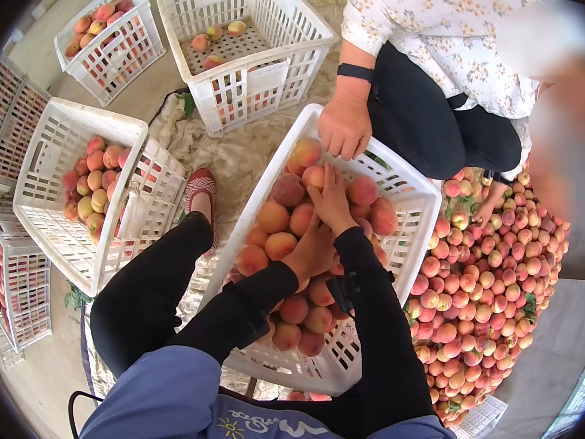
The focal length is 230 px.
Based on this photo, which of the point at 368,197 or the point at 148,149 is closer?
the point at 148,149

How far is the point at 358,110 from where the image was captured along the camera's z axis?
34.6cm

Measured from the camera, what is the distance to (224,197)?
2.104 feet

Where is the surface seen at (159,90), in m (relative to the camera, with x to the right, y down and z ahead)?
(-0.489, -0.466, 0.611)

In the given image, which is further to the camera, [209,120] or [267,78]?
[209,120]

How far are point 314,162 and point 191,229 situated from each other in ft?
1.008

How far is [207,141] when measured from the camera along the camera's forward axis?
61.8 centimetres

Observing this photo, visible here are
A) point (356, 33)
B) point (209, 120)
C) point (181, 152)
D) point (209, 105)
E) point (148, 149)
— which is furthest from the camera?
point (181, 152)

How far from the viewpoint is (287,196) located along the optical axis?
46.5cm

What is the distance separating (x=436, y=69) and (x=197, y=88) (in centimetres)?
49.0

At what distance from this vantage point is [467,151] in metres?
0.389

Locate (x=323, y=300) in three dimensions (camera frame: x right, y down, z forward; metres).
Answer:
(0.070, 0.184, 0.485)

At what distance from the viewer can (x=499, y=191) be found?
508 mm

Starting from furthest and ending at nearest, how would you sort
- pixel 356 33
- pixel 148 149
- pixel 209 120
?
pixel 209 120 > pixel 148 149 > pixel 356 33

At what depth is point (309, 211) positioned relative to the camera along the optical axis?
474 mm

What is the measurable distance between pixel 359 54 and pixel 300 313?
0.532m

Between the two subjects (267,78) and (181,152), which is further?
(181,152)

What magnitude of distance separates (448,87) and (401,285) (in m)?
0.444

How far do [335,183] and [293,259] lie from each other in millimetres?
179

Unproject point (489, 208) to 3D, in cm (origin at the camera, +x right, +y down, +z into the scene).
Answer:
(70.9, -3.9, 57.5)

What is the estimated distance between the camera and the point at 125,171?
0.995 ft

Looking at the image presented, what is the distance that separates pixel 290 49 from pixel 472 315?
3.372 feet

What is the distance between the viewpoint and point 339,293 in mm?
385
